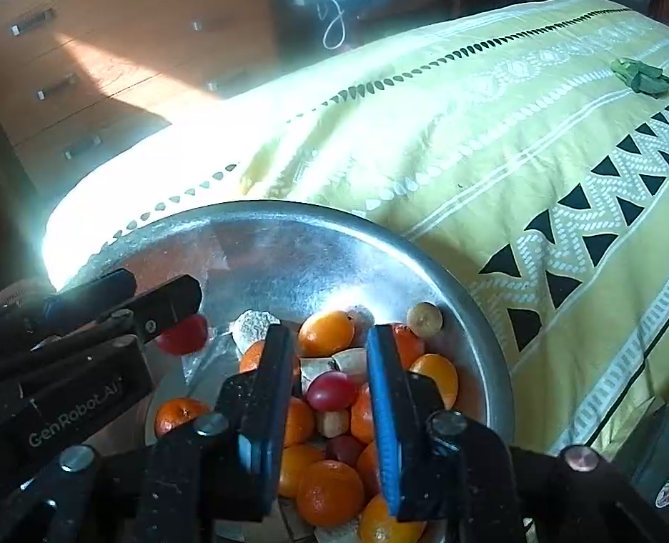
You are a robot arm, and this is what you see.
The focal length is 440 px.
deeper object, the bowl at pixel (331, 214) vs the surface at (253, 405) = the bowl at pixel (331, 214)
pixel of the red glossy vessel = not in this picture
